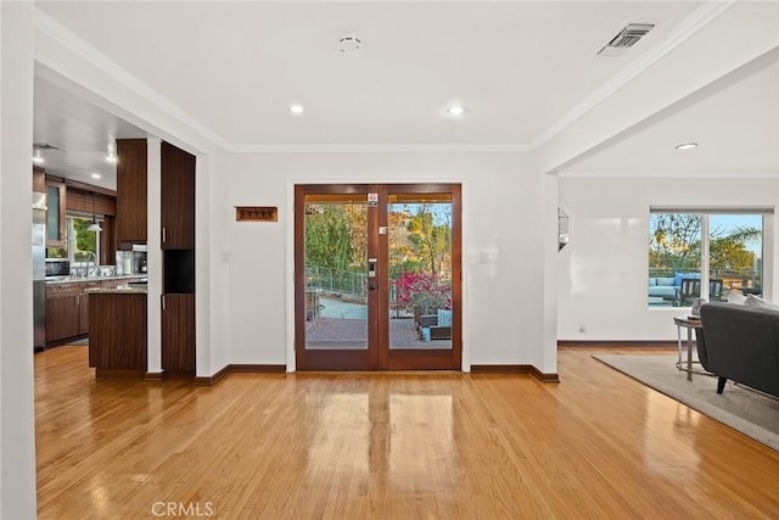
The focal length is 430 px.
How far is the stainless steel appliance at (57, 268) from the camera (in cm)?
684.0
